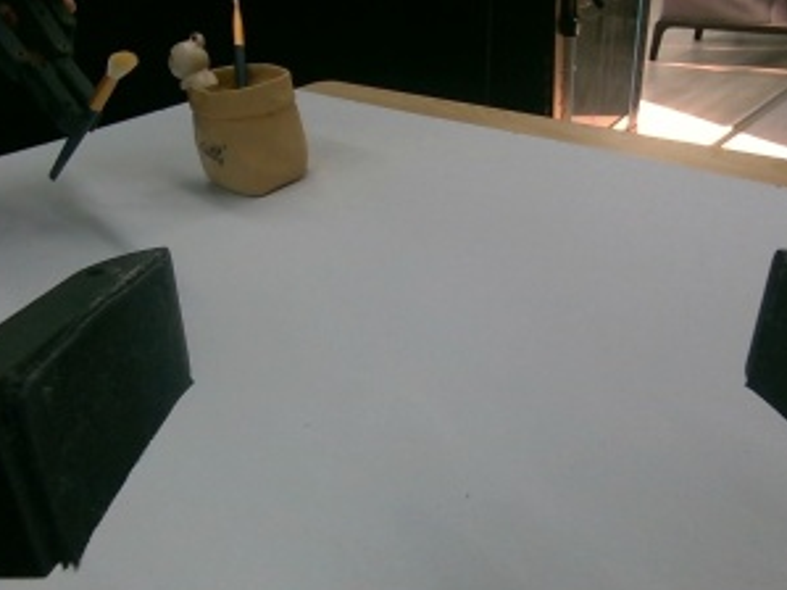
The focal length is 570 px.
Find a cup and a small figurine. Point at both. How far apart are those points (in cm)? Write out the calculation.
Cup: at (248, 133), depth ≈ 38.7 cm
Small figurine: at (188, 61), depth ≈ 38.7 cm
Gap across the image ≈ 6.4 cm
Depth gap = 38.7 − 38.7 = 0.0 cm
Distance = √(gap across the image² + depth gap²) = √(6.4² + 0.0²) = 6.4 cm
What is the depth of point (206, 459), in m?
0.212
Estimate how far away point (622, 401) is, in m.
0.214
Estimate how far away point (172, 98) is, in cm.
122.0
